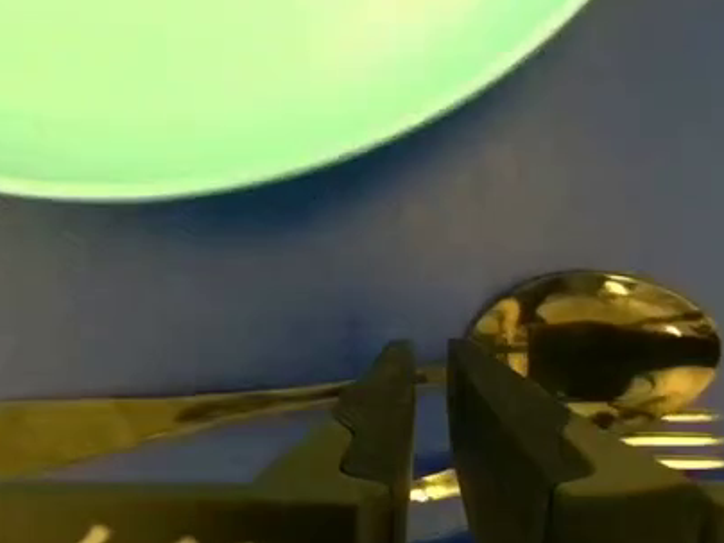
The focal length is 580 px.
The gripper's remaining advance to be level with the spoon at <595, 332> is 3 cm.
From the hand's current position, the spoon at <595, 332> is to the right.
